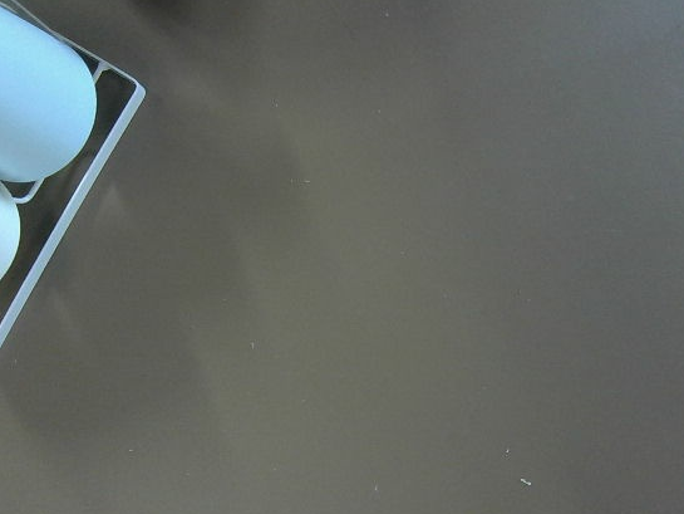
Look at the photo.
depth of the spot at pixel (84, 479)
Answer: 14.6 in
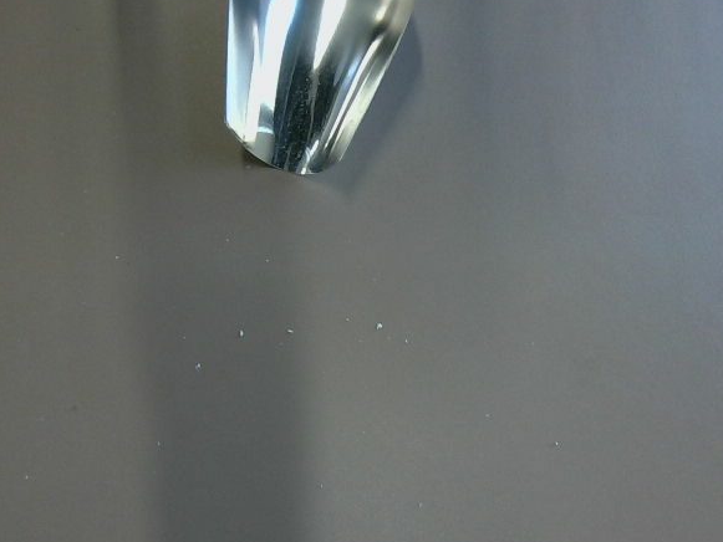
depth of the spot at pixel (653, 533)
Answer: 12.7 in
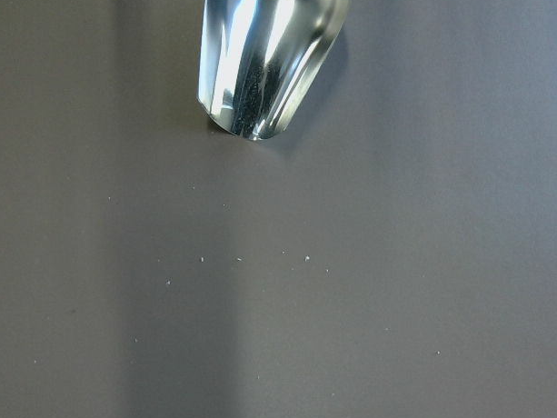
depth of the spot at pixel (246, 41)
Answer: 11.7 in
